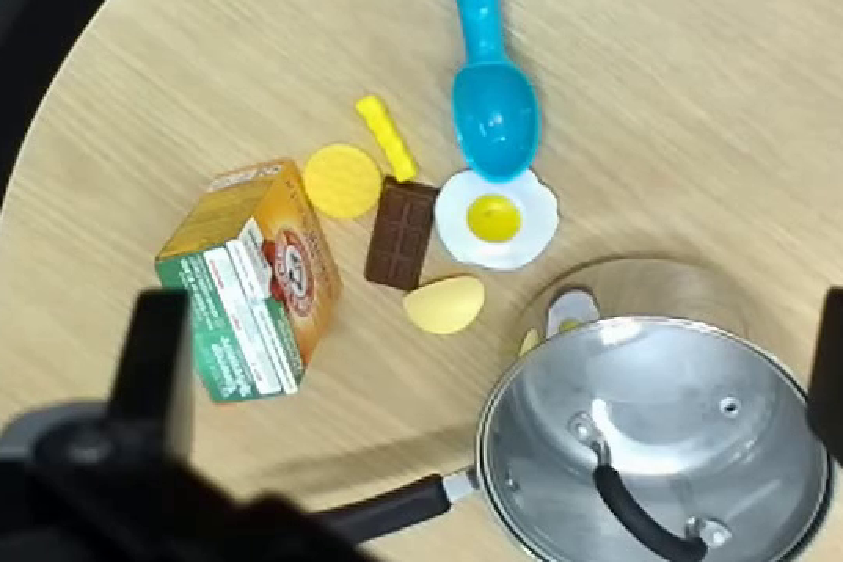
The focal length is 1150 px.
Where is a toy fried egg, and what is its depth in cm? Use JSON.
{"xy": [495, 217], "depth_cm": 65.6}
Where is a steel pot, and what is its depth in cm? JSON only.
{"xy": [647, 468], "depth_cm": 68.8}
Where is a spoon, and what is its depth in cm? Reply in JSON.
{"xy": [495, 102], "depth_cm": 61.3}
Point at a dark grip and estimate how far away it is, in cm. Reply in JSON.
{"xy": [683, 550], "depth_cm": 60.2}
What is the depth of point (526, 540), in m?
0.627
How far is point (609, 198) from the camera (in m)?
0.643
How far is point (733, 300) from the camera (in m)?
0.630
